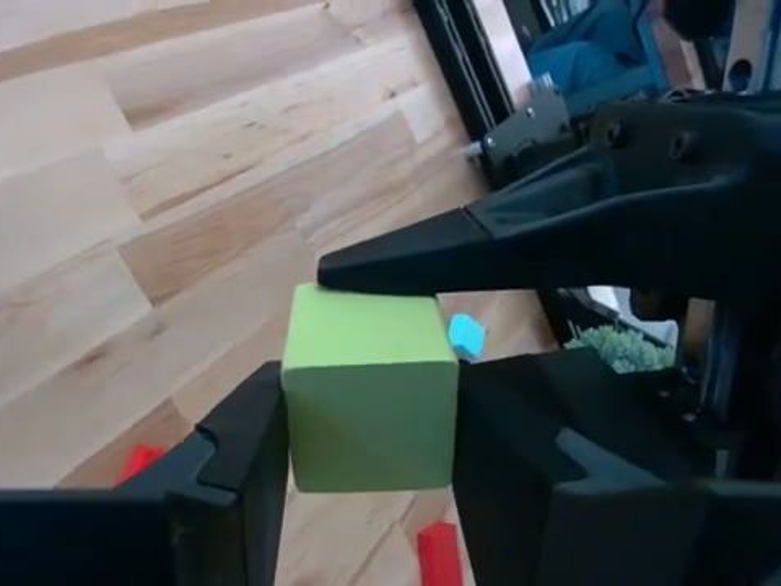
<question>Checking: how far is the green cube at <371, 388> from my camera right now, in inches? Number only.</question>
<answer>3.5</answer>
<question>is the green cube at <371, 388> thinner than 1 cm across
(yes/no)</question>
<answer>no</answer>
